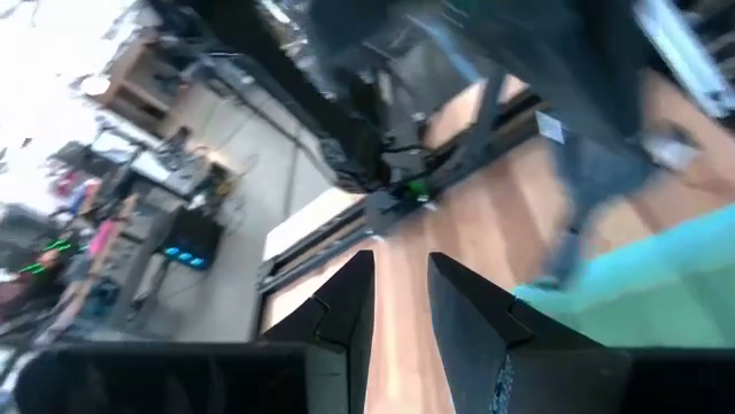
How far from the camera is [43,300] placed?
338.7 cm

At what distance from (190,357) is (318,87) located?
17.49 inches

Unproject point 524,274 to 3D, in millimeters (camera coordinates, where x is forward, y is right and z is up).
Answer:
(410, 171, -71)

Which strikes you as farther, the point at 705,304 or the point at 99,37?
the point at 99,37

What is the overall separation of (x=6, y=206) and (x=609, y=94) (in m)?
5.08

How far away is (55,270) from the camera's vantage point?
3541mm

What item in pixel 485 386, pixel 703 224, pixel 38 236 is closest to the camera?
pixel 485 386

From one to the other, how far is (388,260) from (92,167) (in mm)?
4837

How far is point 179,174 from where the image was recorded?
4.76m

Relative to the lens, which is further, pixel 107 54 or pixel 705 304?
pixel 107 54

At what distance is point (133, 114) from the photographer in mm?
4740

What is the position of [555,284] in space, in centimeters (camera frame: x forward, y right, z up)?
(36.1, 18.1, -7.2)

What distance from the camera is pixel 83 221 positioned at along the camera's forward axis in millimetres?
3844

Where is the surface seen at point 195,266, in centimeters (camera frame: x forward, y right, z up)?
(389.6, -183.1, -58.7)

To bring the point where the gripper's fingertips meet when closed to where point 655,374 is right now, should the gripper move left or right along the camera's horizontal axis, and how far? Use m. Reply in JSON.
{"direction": "right", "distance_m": 0.017}

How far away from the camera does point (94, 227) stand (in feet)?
12.74

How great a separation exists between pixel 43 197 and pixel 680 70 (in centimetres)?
510.7

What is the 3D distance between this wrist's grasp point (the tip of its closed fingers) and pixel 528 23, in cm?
9.9

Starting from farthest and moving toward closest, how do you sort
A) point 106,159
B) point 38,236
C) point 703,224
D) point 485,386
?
point 106,159 > point 38,236 > point 703,224 > point 485,386

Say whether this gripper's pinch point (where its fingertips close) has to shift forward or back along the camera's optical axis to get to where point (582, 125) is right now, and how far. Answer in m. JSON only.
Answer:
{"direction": "forward", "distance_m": 0.036}

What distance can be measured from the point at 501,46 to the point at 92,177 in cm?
513.5

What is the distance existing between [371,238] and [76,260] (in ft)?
13.84

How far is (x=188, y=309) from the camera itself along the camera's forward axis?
3698 millimetres

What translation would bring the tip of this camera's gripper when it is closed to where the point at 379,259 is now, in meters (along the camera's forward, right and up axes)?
(0.489, 0.006, -0.059)

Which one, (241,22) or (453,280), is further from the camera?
(241,22)

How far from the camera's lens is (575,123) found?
0.15 m

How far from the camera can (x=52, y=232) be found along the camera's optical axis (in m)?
3.74
